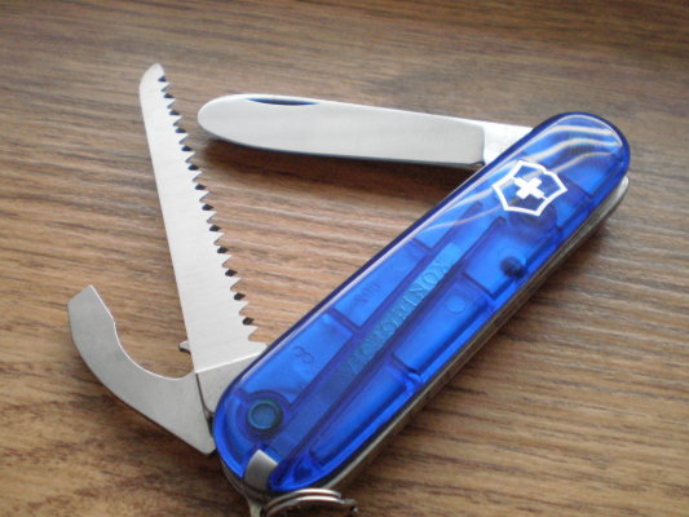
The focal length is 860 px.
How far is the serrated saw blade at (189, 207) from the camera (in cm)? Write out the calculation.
Opposite edges: (144, 72), (247, 358)
Physical size: about 4.4 cm
Size in pixels = sqrt((247 - 144)^2 + (358 - 72)^2) = 304 px
Distance from the camera = focal length * physical size / size in pixels = 860 * 4.4 / 304 = 12.4 cm
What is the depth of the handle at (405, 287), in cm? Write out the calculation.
Opposite edges: (233, 476), (619, 130)
Physical size: about 7.2 cm
Size in pixels = sqrt((619 - 233)^2 + (476 - 130)^2) = 518 px
Distance from the camera = focal length * physical size / size in pixels = 860 * 7.2 / 518 = 12.0 cm
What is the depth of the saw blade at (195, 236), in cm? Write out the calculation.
Opposite edges: (141, 76), (244, 359)
Physical size: about 4.4 cm
Size in pixels = sqrt((244 - 141)^2 + (359 - 76)^2) = 301 px
Distance from the camera = focal length * physical size / size in pixels = 860 * 4.4 / 301 = 12.6 cm
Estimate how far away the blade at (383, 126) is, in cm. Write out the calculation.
Opposite edges: (197, 115), (509, 147)
Physical size: about 5.1 cm
Size in pixels = sqrt((509 - 197)^2 + (147 - 115)^2) = 314 px
Distance from the camera = focal length * physical size / size in pixels = 860 * 5.1 / 314 = 14.0 cm
